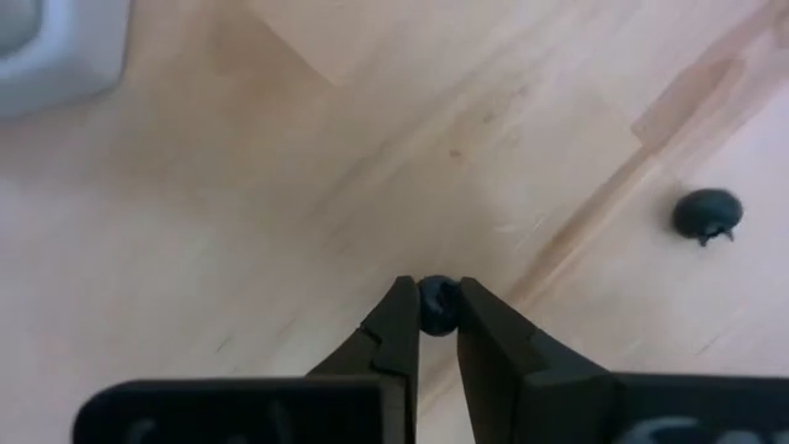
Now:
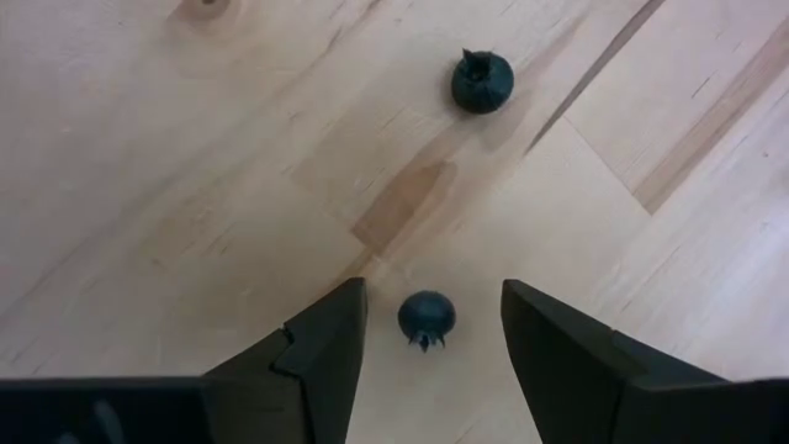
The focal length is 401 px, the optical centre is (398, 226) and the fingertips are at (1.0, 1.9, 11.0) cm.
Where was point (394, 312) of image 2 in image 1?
[666, 212]
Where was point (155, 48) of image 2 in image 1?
out of view
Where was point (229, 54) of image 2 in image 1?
out of view
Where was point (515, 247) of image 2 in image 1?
out of view
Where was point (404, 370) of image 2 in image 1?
[670, 266]
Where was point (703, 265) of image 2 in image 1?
out of view
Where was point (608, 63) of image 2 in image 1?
out of view
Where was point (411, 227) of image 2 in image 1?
[691, 125]
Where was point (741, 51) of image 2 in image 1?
out of view
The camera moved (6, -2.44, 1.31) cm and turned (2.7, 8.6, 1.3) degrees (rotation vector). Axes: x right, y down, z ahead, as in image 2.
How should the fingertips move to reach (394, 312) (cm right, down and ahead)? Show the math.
Match in image 1: (666, 212)
Lens distortion: small
With the camera's turn undone = (666, 212) rotated by (-2.7, -8.6, -1.3) degrees = (586, 226)
Disparity in x = 586 - 394 = 192 px
Pixels from centre = 586 - 398 = 188 px
Depth = (focal length * move right - pixels from centre * move ahead) / disparity = (401 * 6 - 188 * 1.31) / 192 = (2406 - 246.28) / 192 = 2159.72 / 192 = 11.2 cm
Right of the camera = (x - centre x) * depth / focal length = (394 - 398) * 11.2 / 401 = -0.1 cm
Down from the camera = (y - centre y) * depth / focal length = (312 - 226) * 11.2 / 401 = 2.4 cm
From the fingertips = (right, down, depth) - fingertips = (-0.1, 2.4, 11.2) - (1.0, 1.9, 11.0) = (-1.1, 0.5, 0.2) cm
Is that point where the fingertips would close? yes
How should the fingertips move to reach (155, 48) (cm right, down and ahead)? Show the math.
Match in image 1: out of view, so can't triangulate
Depth: about 9.4 cm
Right of the camera = (x - centre x) * depth / focal length = (155 - 398) * 9.4 / 401 = -5.7 cm
Down from the camera = (y - centre y) * depth / focal length = (48 - 226) * 9.4 / 401 = -4.2 cm
From the fingertips = (right, down, depth) - fingertips = (-5.7, -4.2, 9.4) - (1.0, 1.9, 11.0) = (-6.7, -6.1, -1.6) cm
Is that point where the fingertips would close? no
